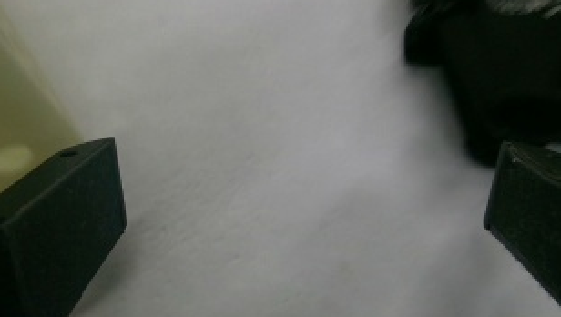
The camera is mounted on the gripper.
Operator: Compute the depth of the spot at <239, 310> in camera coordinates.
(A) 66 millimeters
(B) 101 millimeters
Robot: B
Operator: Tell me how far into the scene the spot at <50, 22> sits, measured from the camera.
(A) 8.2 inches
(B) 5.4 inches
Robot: B
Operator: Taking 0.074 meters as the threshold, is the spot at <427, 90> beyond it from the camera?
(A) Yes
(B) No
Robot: A
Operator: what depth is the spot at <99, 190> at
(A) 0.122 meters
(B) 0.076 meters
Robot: B
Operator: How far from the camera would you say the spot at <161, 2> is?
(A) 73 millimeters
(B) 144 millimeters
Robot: B
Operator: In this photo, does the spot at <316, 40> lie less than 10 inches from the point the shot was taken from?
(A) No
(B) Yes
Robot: B
